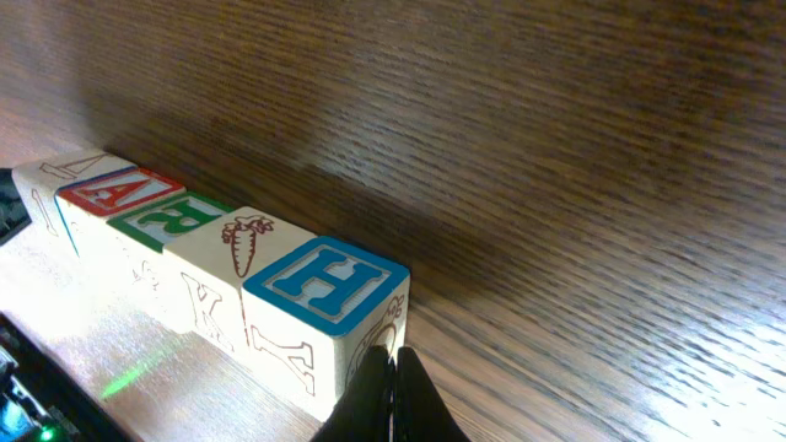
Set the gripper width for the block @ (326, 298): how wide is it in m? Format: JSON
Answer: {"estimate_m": 0.040}
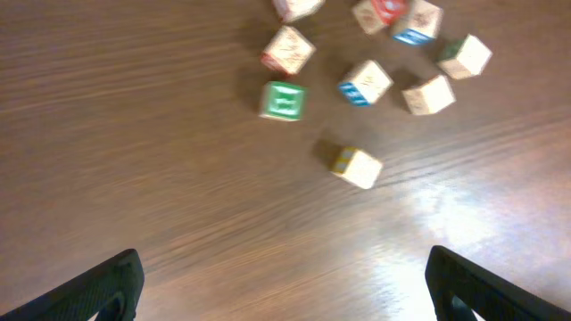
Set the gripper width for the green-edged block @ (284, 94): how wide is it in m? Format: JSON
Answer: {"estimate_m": 0.036}
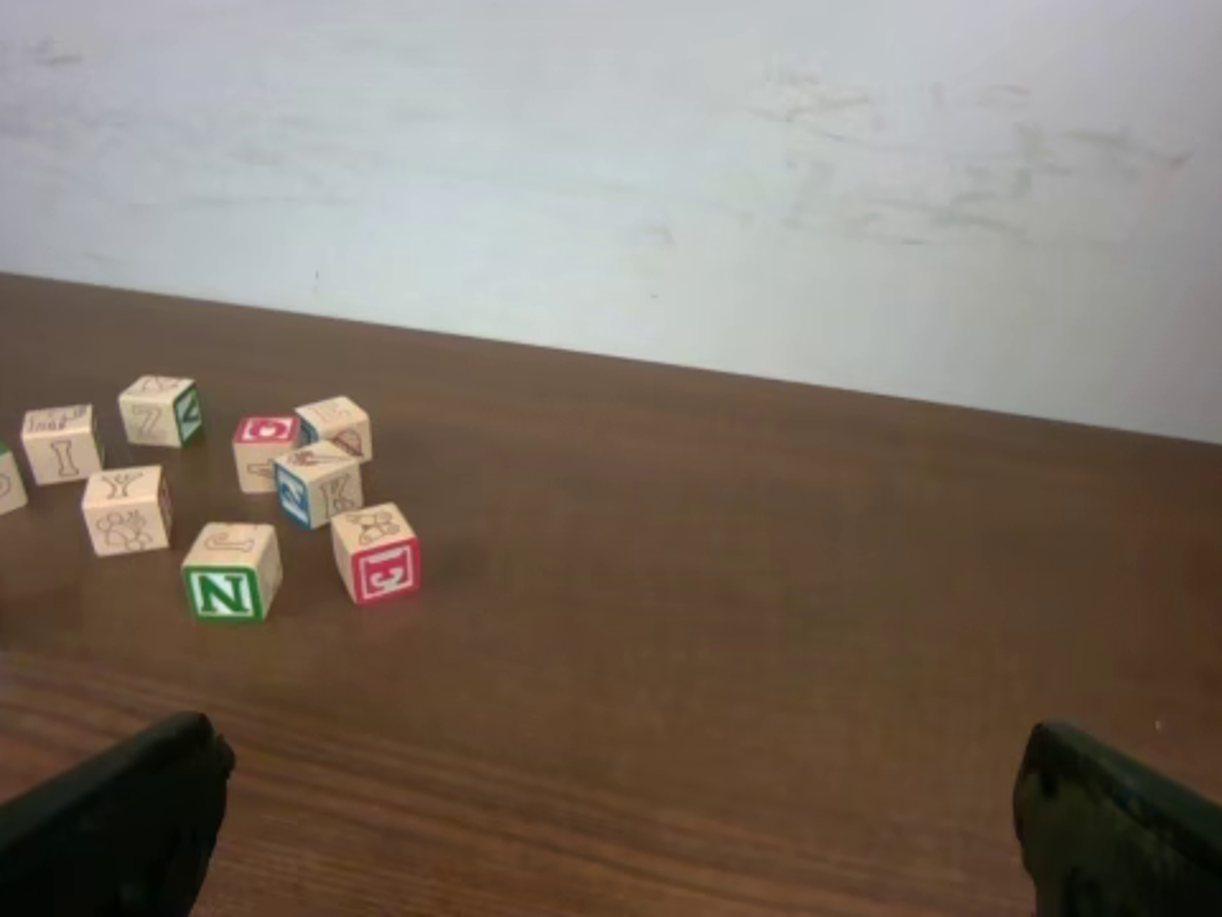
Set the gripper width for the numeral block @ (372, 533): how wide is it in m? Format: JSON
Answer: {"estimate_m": 0.036}
